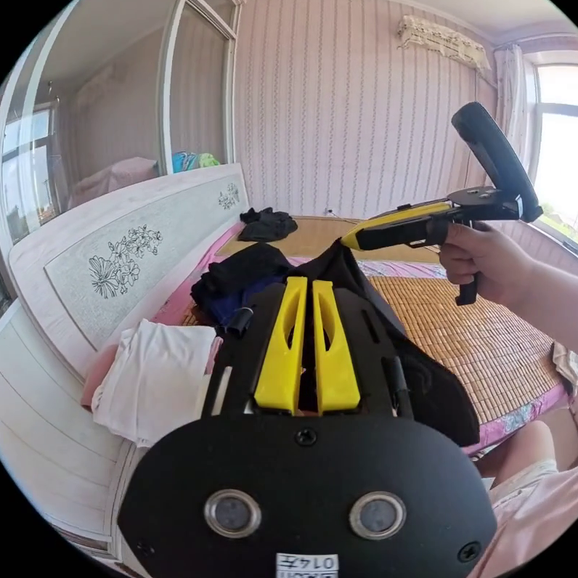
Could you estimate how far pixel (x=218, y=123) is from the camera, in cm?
130.1 centimeters
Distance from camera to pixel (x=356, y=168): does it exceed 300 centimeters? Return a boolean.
false
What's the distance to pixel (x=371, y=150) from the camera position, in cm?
131.1 centimeters
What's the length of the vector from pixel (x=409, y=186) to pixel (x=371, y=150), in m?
0.463 meters
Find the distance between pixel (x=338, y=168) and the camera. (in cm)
146.4 centimeters
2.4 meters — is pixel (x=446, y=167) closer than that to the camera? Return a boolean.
true
